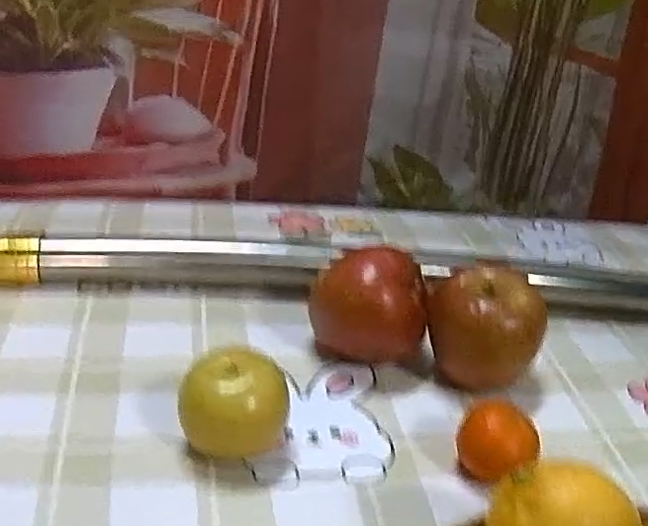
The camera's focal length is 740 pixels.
What's the z-distance of the spot at (x=218, y=314) from the camera (centimeters)? Answer in a sentence.
Relative to the camera, the spot at (x=218, y=314) sits at a depth of 39.7 centimetres.

Which lies at the greater depth: the spot at (x=519, y=435) or the spot at (x=345, y=19)? Answer in a sentence.
Depth comparison of the spot at (x=519, y=435) and the spot at (x=345, y=19): the farther is the spot at (x=345, y=19).

How far does the spot at (x=519, y=435) sit from the spot at (x=291, y=212) (centimeters)? Answer in a sentence.
As the crow flies, the spot at (x=291, y=212) to the spot at (x=519, y=435) is 29.9 centimetres.

How far off is the spot at (x=378, y=460) from whoever took this picture (centimeters)? Answer in a sentence.
The estimated depth of the spot at (x=378, y=460) from the camera is 30.6 centimetres.

